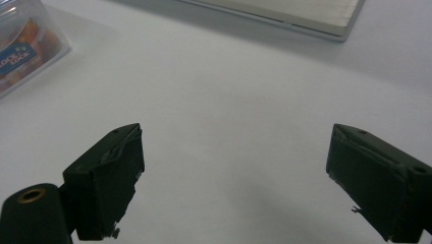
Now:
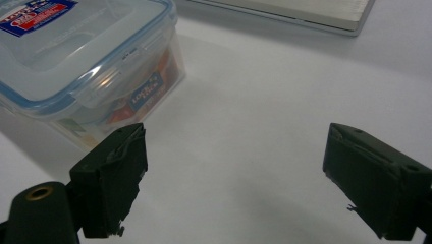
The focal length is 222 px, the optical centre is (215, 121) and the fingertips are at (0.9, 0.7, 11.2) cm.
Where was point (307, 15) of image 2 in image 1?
[295, 19]
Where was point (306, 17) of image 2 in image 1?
[294, 21]
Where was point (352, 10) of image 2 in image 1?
[340, 15]
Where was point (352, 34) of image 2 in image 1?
[339, 39]
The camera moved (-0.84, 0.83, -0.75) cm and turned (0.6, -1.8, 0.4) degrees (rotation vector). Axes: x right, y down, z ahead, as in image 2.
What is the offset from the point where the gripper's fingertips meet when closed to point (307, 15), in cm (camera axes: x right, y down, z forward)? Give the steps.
In image 1: (295, 19)
Lens distortion: small
With the camera's turn undone = (295, 19) rotated by (-0.6, 1.8, -0.4) degrees = (302, 20)
Disparity in x = 302 - 307 = -5 px, too small to triangulate
Depth ≈ 23.0 cm
Right of the camera = (x - centre x) · depth / focal length = (307 - 215) · 23.0 / 222 = 9.5 cm
Down from the camera = (y - centre y) · depth / focal length = (15 - 121) · 23.0 / 222 = -11.0 cm
From the fingertips = (right, down, depth) - fingertips = (9.5, -11.0, 23.0) - (0.9, 0.7, 11.2) = (8.6, -11.7, 11.8) cm
Would closing now pinch that exact spot? no
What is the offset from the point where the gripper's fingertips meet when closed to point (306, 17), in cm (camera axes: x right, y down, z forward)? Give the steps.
In image 1: (294, 21)
Lens distortion: small
With the camera's turn undone = (294, 21) rotated by (-0.6, 1.8, -0.4) degrees = (301, 22)
Disparity in x = 301 - 306 = -5 px, too small to triangulate
Depth ≈ 23.1 cm
Right of the camera = (x - centre x) · depth / focal length = (306 - 215) · 23.1 / 222 = 9.5 cm
Down from the camera = (y - centre y) · depth / focal length = (17 - 121) · 23.1 / 222 = -10.8 cm
From the fingertips = (right, down, depth) - fingertips = (9.5, -10.8, 23.1) - (0.9, 0.7, 11.2) = (8.6, -11.5, 11.9) cm
Would closing now pinch that exact spot? no
